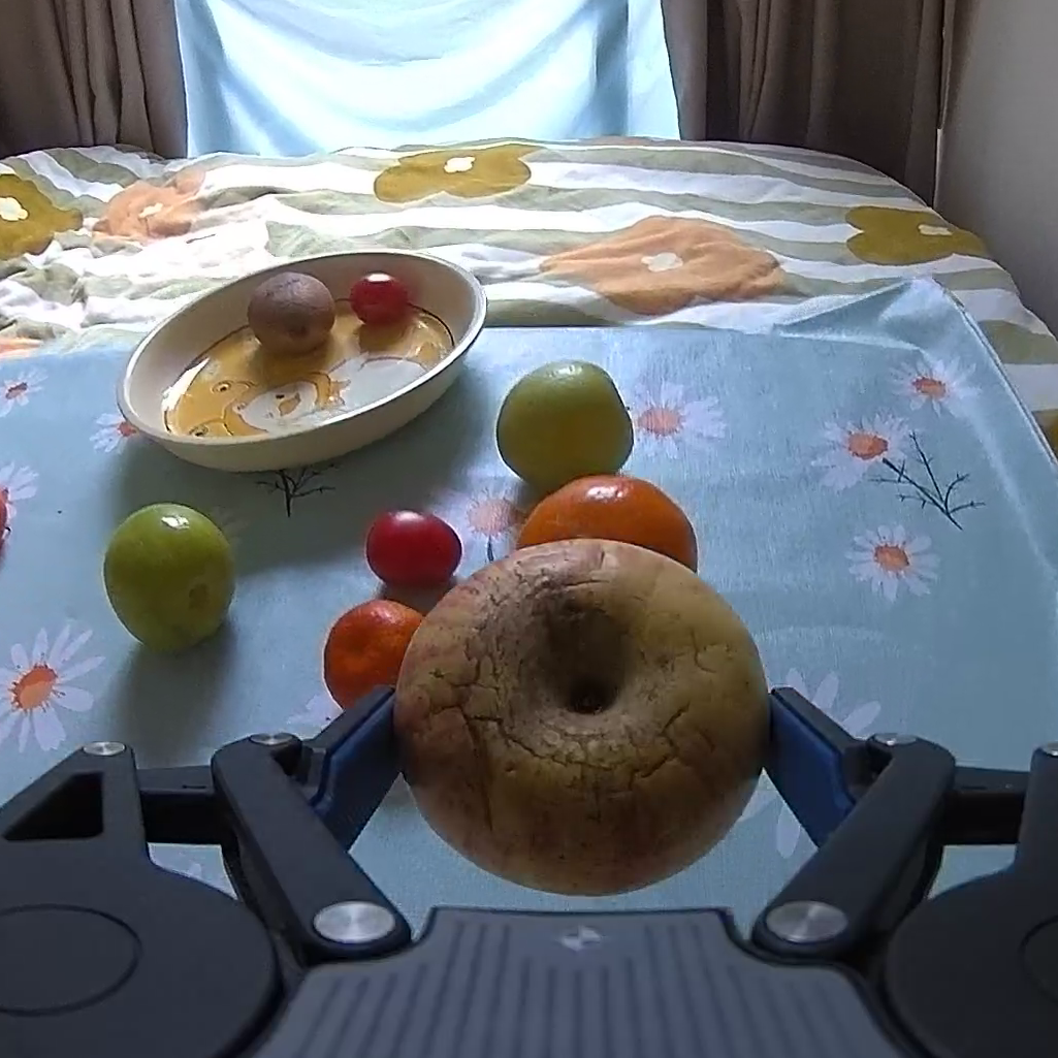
Q1. Reading the objects left to right like words in a sentence, does the wrinkled brown apple come before or after the small red tomato near x=411, y=546?
A1. after

Q2. If you traced a finger across the picture starting from its right side, would it hit the small red tomato near x=411, y=546 after the wrinkled brown apple?
A2. yes

Q3. If the camera may only move in a straight line, which of the small red tomato near x=411, y=546 or the wrinkled brown apple is the shorter trip to bump?
A3. the wrinkled brown apple

